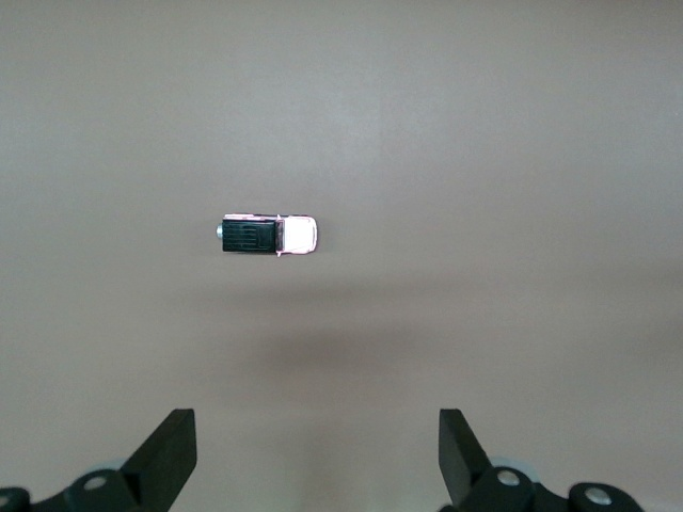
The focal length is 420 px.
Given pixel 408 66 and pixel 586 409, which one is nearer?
pixel 408 66

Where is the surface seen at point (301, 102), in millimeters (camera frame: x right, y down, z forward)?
(-59, -214, 559)

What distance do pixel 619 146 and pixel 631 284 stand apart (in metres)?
0.202

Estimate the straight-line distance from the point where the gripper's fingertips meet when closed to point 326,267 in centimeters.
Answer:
43.7

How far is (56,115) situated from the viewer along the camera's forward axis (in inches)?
21.91

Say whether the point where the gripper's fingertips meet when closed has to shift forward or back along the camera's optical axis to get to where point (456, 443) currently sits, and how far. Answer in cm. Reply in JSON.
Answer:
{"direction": "back", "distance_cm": 3.9}

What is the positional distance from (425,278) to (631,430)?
0.417m

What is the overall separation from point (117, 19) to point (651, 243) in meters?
0.803

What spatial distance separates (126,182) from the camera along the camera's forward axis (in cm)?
57.3

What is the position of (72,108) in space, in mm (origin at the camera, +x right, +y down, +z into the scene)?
(-370, -207, 555)

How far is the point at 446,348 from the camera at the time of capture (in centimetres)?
62.0

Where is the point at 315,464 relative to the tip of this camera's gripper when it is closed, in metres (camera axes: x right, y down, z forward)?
(-0.036, 0.260, 0.485)

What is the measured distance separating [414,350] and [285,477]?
0.953ft

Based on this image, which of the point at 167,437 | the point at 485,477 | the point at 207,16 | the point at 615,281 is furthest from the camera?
the point at 615,281

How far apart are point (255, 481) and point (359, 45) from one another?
0.667 metres

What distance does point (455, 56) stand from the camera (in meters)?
0.552

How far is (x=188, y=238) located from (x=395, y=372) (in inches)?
14.29

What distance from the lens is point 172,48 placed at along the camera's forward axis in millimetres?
545

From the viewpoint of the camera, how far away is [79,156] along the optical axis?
0.566 metres

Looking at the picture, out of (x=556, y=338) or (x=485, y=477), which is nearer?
(x=485, y=477)

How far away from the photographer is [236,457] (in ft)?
2.117

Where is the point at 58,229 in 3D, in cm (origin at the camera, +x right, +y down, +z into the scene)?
(-40.7, -4.4, 58.2)

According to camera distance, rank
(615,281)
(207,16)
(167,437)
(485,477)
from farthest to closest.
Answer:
(615,281)
(207,16)
(167,437)
(485,477)

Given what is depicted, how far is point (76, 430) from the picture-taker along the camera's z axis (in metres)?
0.633

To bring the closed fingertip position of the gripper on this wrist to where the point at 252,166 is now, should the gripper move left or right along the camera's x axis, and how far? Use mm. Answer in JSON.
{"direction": "left", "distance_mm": 118}

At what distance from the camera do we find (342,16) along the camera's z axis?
54.2cm

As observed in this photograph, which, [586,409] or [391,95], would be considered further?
[586,409]
